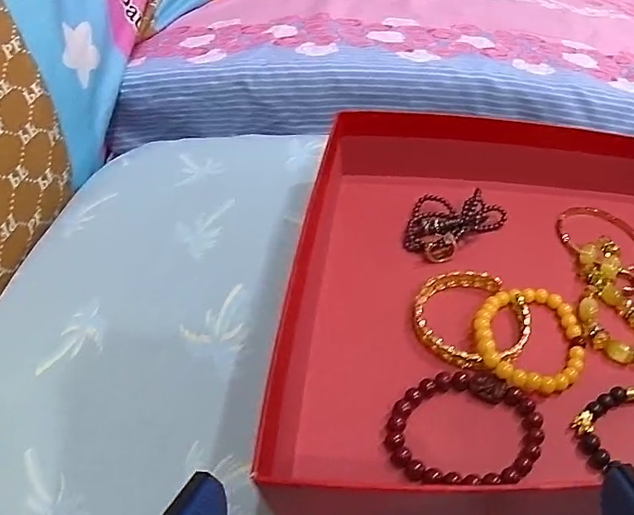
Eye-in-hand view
### How far back from the lens is the table at x=94, y=370?
approximately 237 millimetres

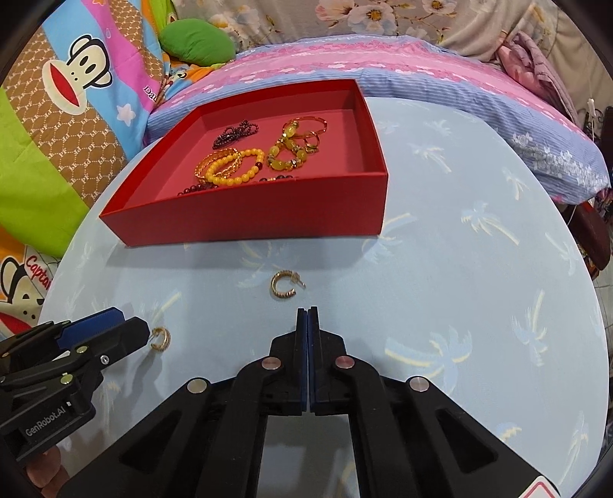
### How far back from the lens is the round table at x=460, y=268?
approximately 130 millimetres

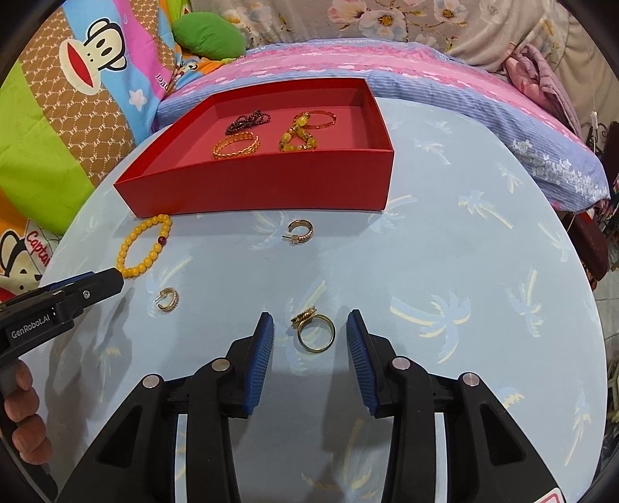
### How far back from the lens is the round table at x=444, y=271?
approximately 136 millimetres

